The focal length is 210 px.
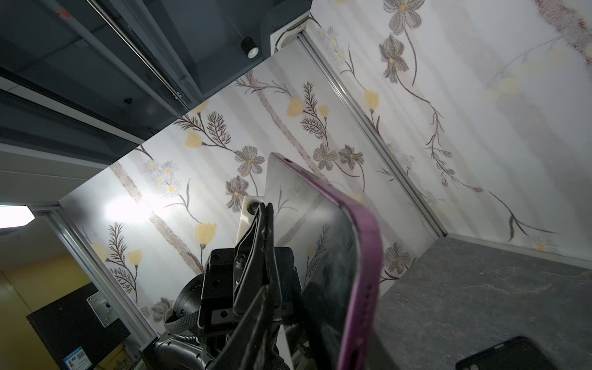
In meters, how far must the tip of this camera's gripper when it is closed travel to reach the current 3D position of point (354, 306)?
0.05

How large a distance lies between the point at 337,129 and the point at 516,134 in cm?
51.7

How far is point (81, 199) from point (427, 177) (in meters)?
1.19

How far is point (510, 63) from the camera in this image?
395 mm

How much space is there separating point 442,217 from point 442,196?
0.375 feet

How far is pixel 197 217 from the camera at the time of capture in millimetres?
747

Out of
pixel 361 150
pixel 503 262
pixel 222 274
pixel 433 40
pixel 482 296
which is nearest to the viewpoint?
pixel 222 274

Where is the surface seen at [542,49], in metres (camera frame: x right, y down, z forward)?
(0.403, -0.203, 0.352)

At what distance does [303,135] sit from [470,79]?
51.9cm

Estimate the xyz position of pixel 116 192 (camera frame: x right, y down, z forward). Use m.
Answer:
(-0.638, 0.050, 0.711)

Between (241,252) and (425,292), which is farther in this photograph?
(425,292)

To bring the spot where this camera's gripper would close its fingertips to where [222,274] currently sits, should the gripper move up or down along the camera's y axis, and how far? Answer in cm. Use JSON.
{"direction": "down", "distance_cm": 3.8}

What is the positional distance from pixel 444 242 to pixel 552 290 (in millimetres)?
335

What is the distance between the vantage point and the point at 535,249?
565 mm

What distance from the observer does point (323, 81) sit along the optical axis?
84.6 centimetres

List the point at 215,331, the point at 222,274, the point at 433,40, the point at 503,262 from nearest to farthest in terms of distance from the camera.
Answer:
the point at 215,331, the point at 222,274, the point at 433,40, the point at 503,262

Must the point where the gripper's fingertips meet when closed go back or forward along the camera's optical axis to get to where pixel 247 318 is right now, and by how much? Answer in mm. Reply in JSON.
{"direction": "back", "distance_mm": 23}

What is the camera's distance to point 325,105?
2.764 feet

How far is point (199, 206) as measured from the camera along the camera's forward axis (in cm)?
75.1

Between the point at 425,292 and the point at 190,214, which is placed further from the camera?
the point at 190,214

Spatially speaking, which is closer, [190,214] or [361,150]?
[190,214]

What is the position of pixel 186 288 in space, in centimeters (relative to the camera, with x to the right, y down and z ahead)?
(-14.9, 13.1, 26.4)

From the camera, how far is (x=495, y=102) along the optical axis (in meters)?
0.45

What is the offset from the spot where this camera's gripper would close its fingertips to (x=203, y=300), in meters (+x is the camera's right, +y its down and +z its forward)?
(-0.090, 0.054, 0.095)

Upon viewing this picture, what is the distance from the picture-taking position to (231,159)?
30.67 inches

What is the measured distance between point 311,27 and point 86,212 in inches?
38.91

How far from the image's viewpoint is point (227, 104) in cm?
79.0
